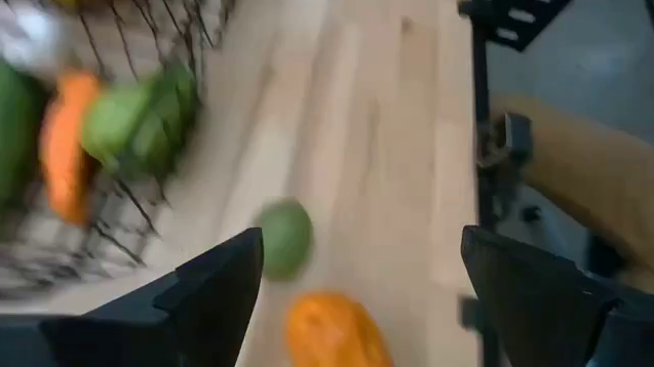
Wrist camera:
what is distance between the surface at column 84, row 135 and the surface at column 157, row 289
(A) 38.1 cm
(B) 11.7 cm
(C) 21.1 cm
(D) 6.5 cm
Answer: C
Quick one: depth of the surface at column 84, row 135?
(A) 22.4 cm
(B) 107.5 cm
(C) 49.1 cm
(D) 235.4 cm
Answer: A
how far away is the surface at column 157, row 289 from the camera in this shot
(A) 13.1 cm
(B) 6.6 cm
(C) 3.3 cm
(D) 1.7 cm
Answer: B
